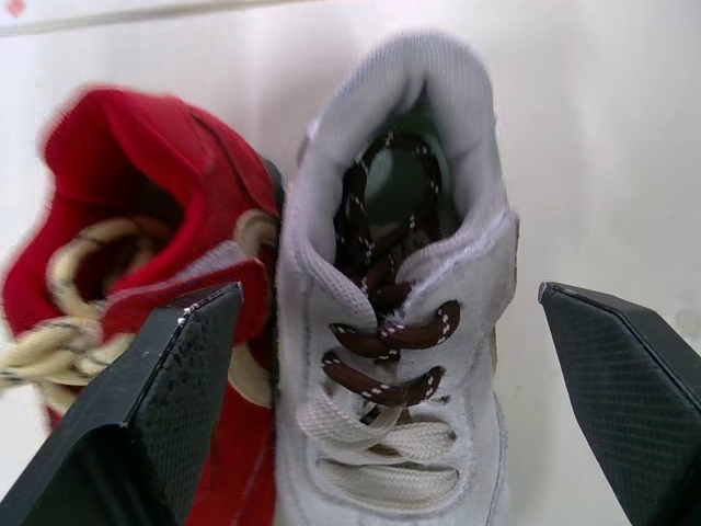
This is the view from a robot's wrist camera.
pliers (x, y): Can't see any pliers.
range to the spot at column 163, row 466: 6 centimetres.
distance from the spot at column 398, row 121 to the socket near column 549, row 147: Not found.
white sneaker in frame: Yes.
